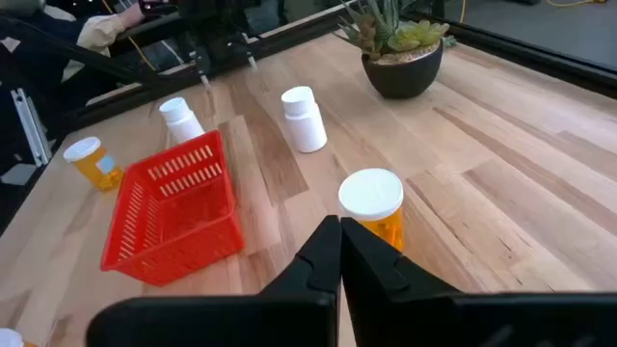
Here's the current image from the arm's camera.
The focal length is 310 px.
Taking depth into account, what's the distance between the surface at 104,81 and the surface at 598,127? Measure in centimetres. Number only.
89
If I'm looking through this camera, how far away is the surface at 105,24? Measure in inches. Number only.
25
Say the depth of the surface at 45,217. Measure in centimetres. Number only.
43
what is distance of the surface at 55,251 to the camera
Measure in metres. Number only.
0.37
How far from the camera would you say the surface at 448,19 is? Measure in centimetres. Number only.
54
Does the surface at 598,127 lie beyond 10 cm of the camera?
Yep.
